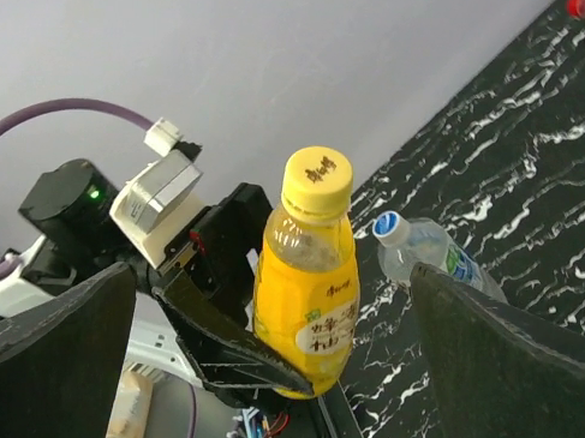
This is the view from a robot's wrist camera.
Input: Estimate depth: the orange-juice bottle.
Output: about 9.4 inches
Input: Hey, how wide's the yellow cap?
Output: about 1.2 inches
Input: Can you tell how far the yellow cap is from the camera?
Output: about 7.8 inches
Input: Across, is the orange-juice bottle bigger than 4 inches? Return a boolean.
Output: false
